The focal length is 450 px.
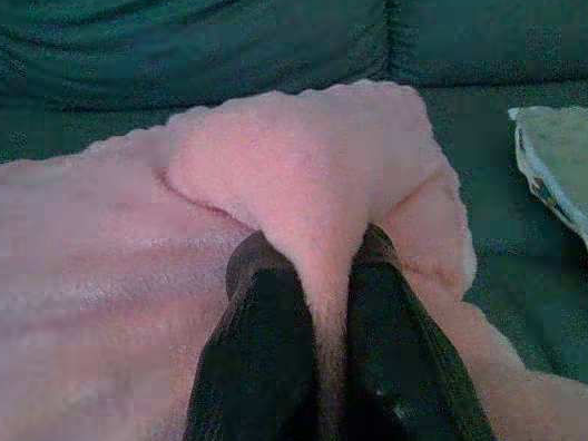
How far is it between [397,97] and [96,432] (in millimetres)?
118

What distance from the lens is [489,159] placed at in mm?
433

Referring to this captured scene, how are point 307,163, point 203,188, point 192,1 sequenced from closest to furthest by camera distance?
point 307,163 → point 203,188 → point 192,1

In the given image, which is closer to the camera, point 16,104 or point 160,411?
point 160,411

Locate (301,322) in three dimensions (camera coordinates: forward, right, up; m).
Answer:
(0.063, 0.001, -0.014)

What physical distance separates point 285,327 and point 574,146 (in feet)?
1.212

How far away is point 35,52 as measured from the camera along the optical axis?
0.474 m

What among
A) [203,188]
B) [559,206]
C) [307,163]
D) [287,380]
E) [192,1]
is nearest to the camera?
[287,380]

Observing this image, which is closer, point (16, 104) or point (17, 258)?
point (17, 258)

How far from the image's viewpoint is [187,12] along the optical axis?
1.536ft

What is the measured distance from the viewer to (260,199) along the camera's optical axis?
3.27 inches

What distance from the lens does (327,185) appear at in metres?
0.078

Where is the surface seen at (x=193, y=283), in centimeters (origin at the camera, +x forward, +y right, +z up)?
(9.8, -2.2, -1.4)

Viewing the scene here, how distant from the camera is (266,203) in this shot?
0.081m

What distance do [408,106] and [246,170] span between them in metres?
0.070

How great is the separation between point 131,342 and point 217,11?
1.507ft

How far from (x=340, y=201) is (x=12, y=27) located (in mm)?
538

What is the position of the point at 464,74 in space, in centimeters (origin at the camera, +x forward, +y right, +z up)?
(54.8, 20.6, 17.7)

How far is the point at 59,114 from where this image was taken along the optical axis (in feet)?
1.634

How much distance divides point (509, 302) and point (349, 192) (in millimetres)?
285

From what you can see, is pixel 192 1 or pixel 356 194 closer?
pixel 356 194

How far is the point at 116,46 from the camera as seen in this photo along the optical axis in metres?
0.471

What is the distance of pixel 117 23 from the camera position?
0.463 meters
